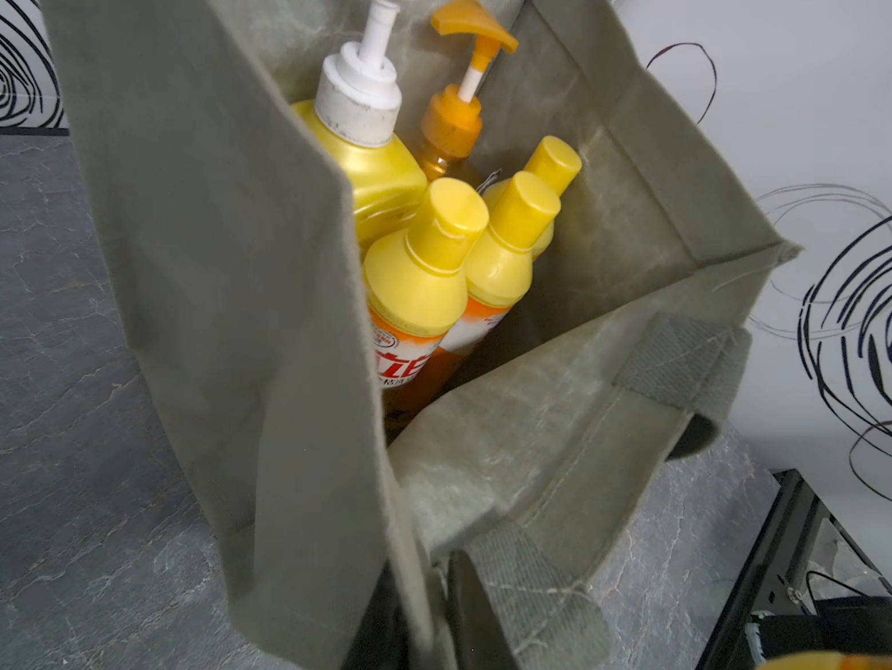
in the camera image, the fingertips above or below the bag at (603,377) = below
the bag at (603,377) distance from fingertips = 11 cm
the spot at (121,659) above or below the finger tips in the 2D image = below
